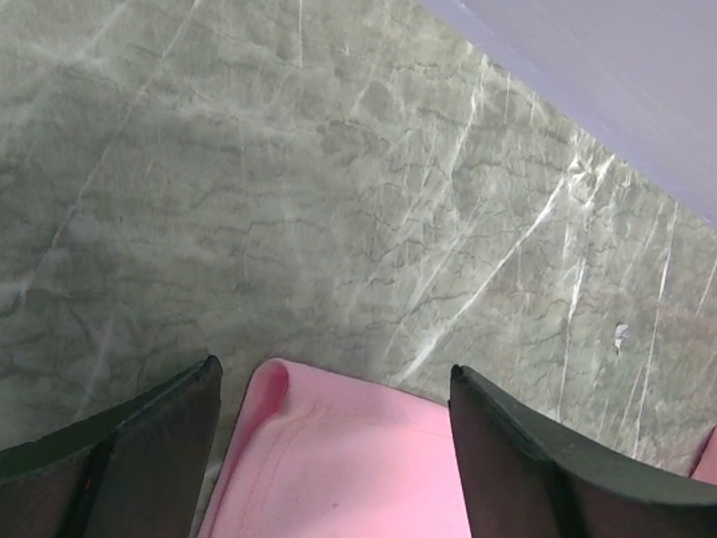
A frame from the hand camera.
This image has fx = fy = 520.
Is the pink cloth at (334, 527) less than 200 mm away from the gripper tips or not? Write 1 for yes and 0 for no.
1

